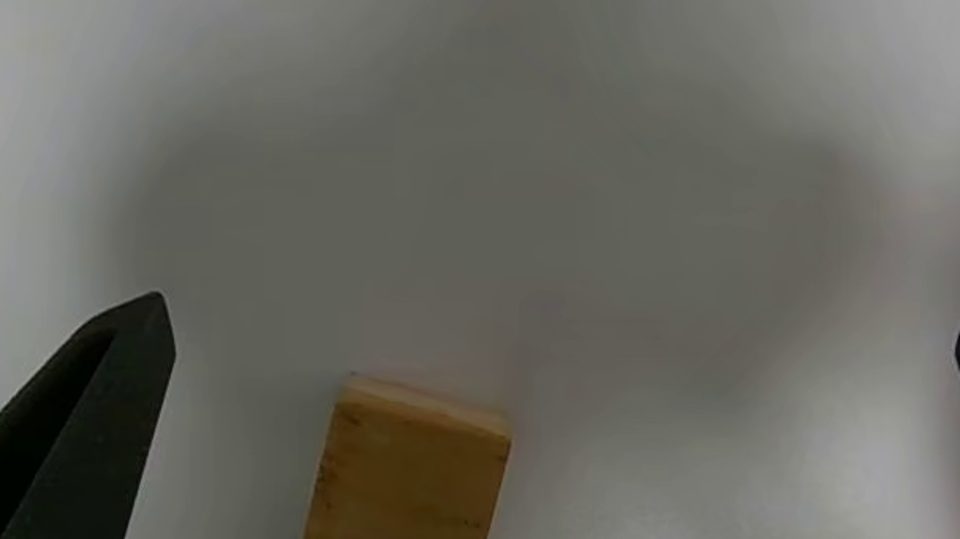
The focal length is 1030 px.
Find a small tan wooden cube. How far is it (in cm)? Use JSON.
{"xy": [404, 506], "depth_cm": 14.2}
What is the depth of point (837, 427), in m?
0.170
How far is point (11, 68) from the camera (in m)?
0.159
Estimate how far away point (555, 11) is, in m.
0.162
